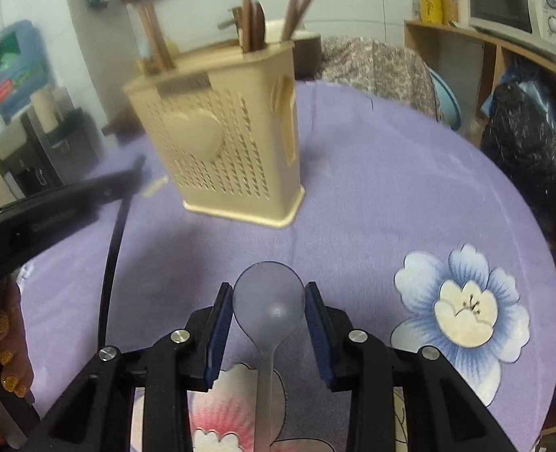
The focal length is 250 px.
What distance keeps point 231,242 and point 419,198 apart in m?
0.20

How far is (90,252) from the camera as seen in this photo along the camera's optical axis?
0.25 m

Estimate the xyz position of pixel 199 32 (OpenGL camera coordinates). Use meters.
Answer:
(-0.349, 0.891, -0.842)

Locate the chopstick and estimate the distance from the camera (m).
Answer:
[112,256], 0.239 m

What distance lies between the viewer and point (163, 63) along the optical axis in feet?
0.62

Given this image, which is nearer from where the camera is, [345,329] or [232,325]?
[345,329]

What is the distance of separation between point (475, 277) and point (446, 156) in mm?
184

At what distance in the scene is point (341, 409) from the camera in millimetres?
123

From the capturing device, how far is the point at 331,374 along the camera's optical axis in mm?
67

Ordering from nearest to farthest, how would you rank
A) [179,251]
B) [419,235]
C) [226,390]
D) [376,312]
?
[226,390], [376,312], [419,235], [179,251]

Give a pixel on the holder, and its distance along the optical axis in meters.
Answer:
[219, 146], 0.184 meters

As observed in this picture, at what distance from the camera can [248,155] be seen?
0.607 feet

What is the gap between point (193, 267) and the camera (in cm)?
21.6

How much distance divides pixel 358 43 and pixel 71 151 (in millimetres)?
1098

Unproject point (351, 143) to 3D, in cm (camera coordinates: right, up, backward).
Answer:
(10.0, 11.1, -31.5)

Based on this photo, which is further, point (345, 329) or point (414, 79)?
point (414, 79)

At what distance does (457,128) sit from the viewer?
0.79 meters

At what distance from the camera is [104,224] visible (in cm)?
28.3

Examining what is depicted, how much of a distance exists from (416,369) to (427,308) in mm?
118

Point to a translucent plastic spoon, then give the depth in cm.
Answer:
(268, 300), 11.7 cm
